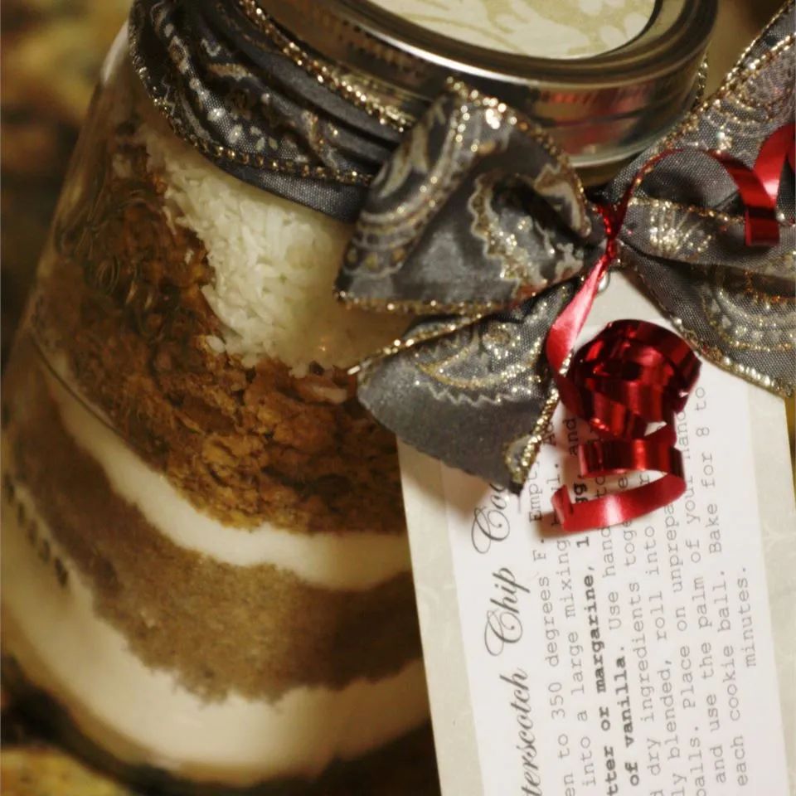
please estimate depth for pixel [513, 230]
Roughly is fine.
271 mm from the camera.

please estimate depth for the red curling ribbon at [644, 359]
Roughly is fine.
286 mm from the camera.

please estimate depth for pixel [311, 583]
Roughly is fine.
323 mm from the camera.

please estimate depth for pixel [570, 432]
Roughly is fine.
293 mm from the camera.

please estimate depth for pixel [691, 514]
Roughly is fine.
301 mm from the camera.

